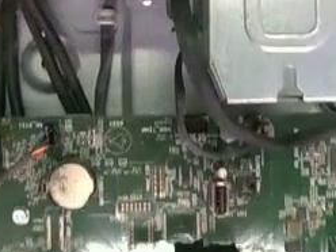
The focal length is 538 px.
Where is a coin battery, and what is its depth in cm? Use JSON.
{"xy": [69, 186], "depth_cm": 23.7}
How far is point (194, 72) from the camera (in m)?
0.17
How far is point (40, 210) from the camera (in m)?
0.24
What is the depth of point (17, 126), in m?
0.24
